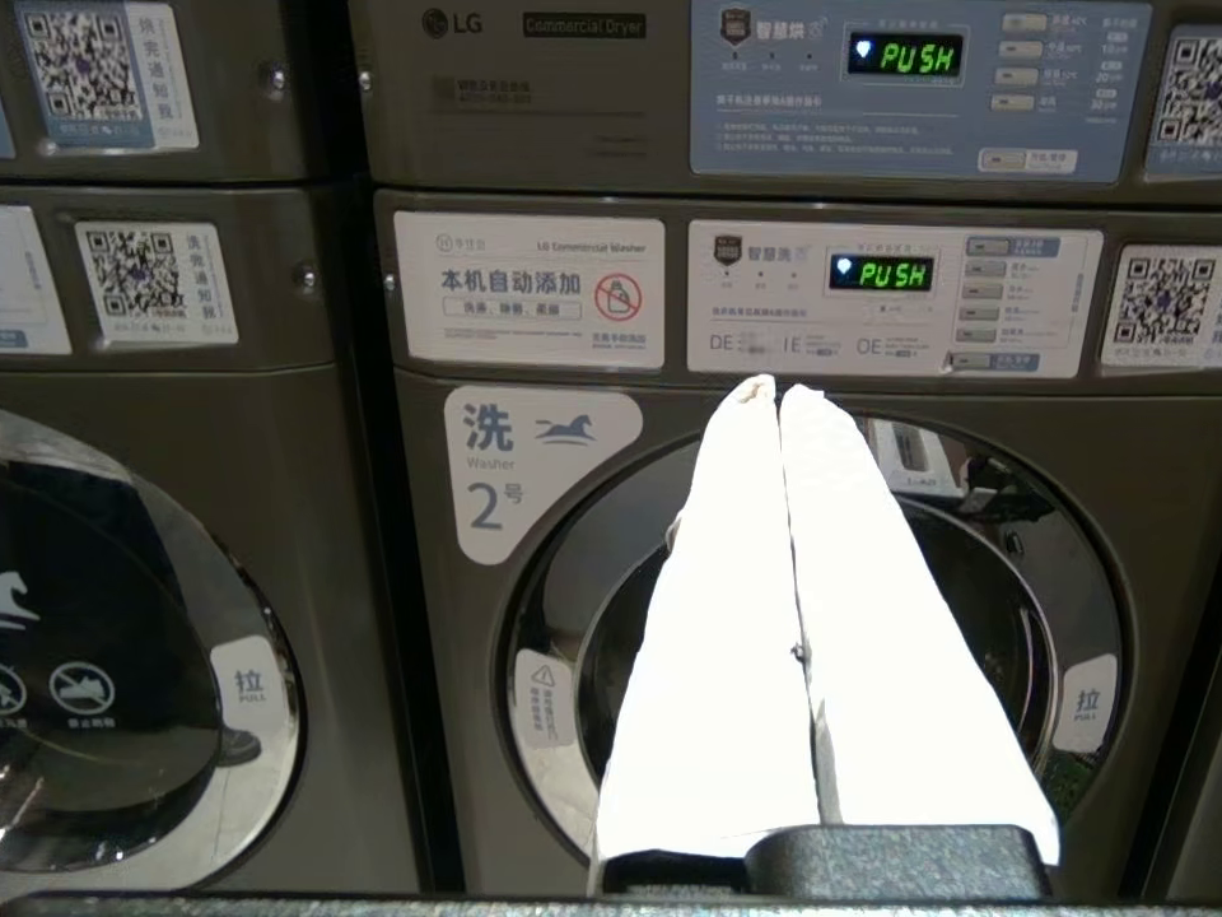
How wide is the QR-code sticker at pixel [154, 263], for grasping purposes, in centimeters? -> 9.5 centimeters
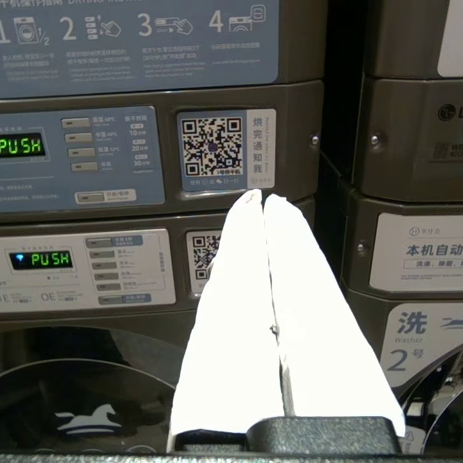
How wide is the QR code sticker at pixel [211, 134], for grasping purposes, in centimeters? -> 6.2 centimeters
